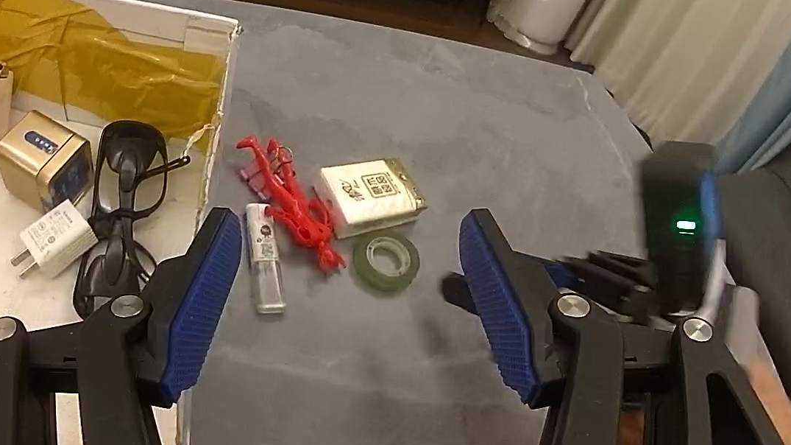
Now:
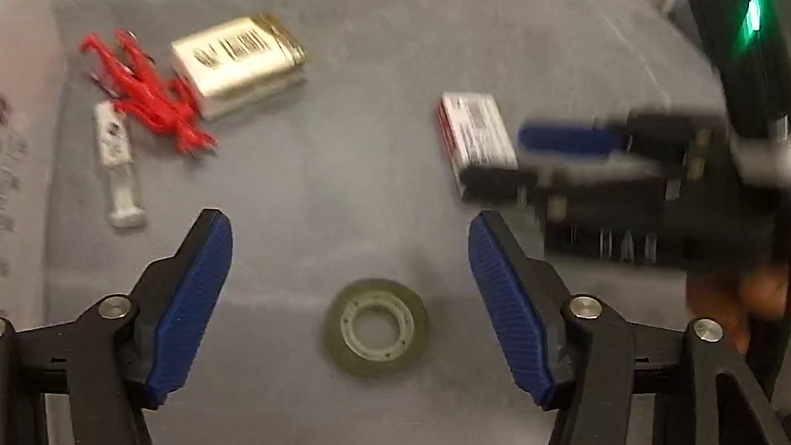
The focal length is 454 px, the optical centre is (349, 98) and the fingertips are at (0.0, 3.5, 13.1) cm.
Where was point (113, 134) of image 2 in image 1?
[266, 235]
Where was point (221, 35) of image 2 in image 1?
[364, 173]
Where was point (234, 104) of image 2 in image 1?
[362, 232]
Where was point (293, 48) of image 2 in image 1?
[416, 196]
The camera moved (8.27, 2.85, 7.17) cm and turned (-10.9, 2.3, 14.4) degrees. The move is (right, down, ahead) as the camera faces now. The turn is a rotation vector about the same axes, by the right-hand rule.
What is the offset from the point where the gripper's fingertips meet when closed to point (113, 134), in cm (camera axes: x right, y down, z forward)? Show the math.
Match in image 1: (266, 235)
Lens distortion: too large to triangulate
Depth by eye ≈ 23.6 cm
Right of the camera ≈ -13.6 cm
Down from the camera ≈ 2.1 cm
From the fingertips = (right, down, depth) - fingertips = (-13.6, 2.1, 23.6) - (0.0, 3.5, 13.1) = (-13.6, -1.4, 10.5) cm
Between the fingers? no
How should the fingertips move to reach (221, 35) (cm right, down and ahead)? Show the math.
Match in image 1: (364, 173)
Lens distortion: small
Without the rotation = (364, 173) rotated by (10.9, -2.3, -14.4) degrees = (353, 83)
Parallax in x = 353 - 221 = 132 px
Pixels from centre = 353 - 349 = 4 px
Depth = (focal length × move right - pixels from centre × move ahead) / parallax = (454 × 8.27 - 4 × 7.17) / 132 = (3754.58 - 28.68) / 132 = 3725.9 / 132 = 28.2 cm
Right of the camera ≈ -8.2 cm
Down from the camera ≈ -4.0 cm
From the fingertips = (right, down, depth) - fingertips = (-8.2, -4.0, 28.2) - (0.0, 3.5, 13.1) = (-8.2, -7.5, 15.1) cm
Between the fingers? no
